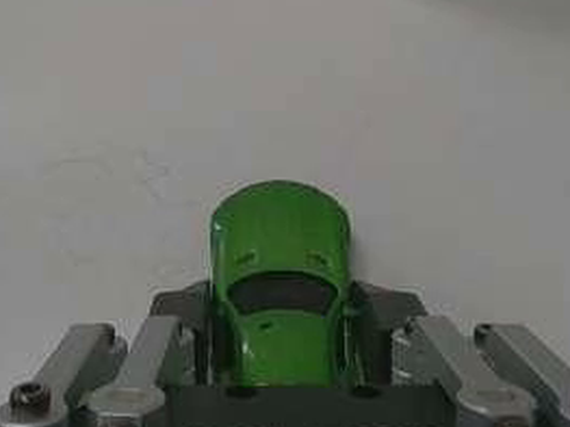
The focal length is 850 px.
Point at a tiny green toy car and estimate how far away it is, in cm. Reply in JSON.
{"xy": [282, 282], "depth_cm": 20.7}
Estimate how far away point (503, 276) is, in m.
0.234
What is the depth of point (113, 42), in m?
0.280
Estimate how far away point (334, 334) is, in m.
0.199
